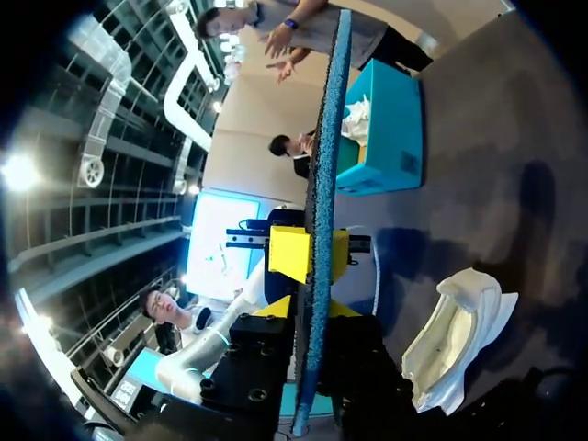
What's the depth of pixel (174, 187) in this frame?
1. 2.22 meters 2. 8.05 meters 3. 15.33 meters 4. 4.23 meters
4
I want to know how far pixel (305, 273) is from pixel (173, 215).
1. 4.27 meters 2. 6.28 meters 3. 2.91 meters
2
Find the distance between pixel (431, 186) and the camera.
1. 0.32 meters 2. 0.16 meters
1
